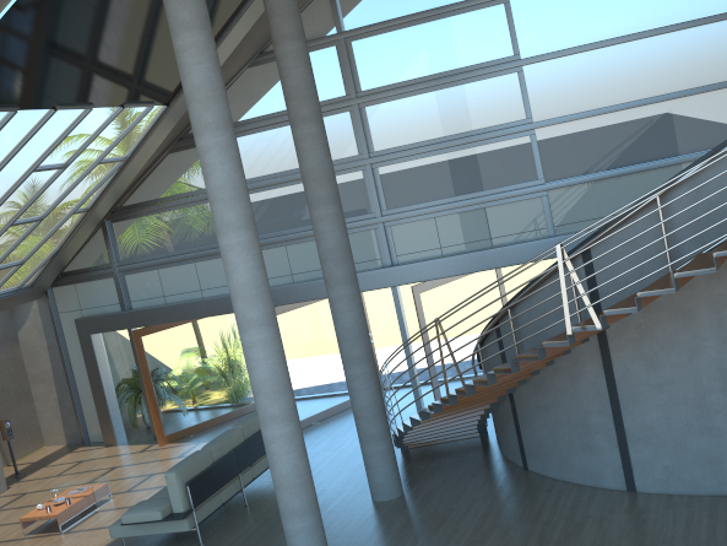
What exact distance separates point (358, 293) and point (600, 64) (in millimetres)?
5292

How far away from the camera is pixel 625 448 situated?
10957 millimetres

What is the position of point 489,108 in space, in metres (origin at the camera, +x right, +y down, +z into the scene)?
(1.80, -2.34, 15.47)

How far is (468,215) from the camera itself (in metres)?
15.8

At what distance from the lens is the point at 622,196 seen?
1522 cm

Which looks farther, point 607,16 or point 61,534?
point 607,16

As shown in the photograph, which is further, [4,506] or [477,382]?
[4,506]

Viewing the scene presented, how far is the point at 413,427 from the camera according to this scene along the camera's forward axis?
40.7 feet

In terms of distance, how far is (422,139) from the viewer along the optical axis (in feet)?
51.9

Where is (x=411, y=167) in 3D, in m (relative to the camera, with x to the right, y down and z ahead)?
(0.70, -1.54, 15.94)

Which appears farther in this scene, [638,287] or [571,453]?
[571,453]

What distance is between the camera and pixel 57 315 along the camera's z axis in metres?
19.3

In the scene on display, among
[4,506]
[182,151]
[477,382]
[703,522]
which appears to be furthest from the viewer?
[182,151]

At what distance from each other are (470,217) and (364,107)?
7.36ft

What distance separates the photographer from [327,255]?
12234 millimetres

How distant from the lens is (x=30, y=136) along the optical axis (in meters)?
13.1

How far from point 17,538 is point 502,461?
6444 mm

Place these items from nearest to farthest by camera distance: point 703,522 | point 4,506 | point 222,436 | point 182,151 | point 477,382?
point 703,522
point 477,382
point 222,436
point 4,506
point 182,151

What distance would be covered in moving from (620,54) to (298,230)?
5.40m

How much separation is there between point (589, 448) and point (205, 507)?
4498 millimetres

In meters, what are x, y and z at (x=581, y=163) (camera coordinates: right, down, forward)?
(3.07, -1.54, 15.28)

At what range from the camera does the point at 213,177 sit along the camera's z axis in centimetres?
996

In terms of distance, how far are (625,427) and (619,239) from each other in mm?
1931
